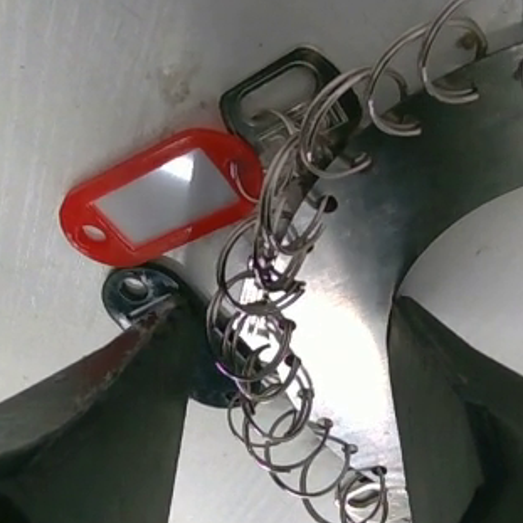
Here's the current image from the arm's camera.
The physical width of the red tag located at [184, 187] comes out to 22 mm.
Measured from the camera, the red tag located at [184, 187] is 136 mm away.
